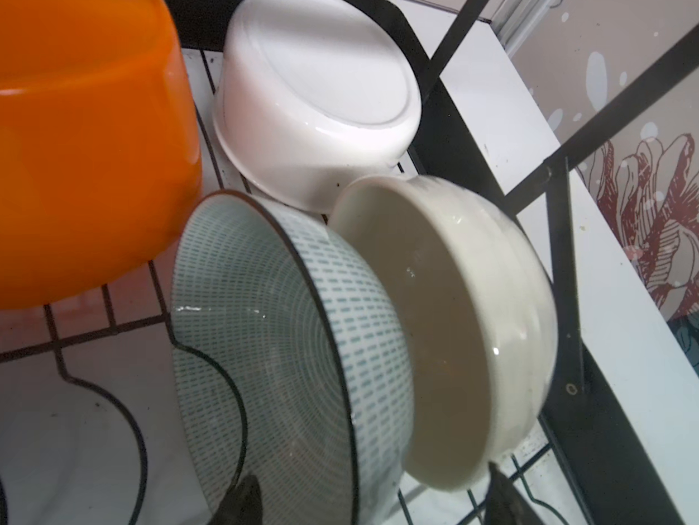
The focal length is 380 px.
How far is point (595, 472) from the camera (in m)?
0.208
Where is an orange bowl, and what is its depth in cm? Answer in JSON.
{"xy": [23, 143], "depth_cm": 9.4}
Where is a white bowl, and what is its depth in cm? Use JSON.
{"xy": [317, 97], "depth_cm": 16.9}
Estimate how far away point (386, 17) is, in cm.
24.6
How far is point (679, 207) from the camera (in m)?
0.419
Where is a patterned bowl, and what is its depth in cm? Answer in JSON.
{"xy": [340, 348], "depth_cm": 7.9}
